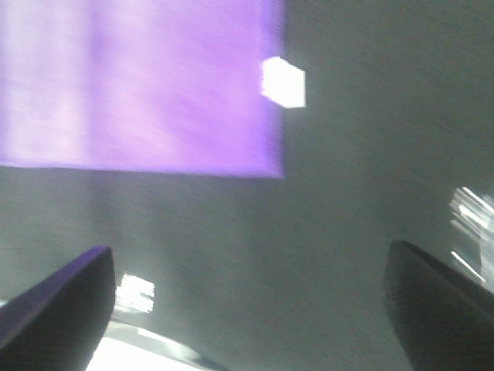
I'm wondering whether the tag is less wide than 20 millimetres.
no
Estimate the distance between the camera and the tag.
279 millimetres
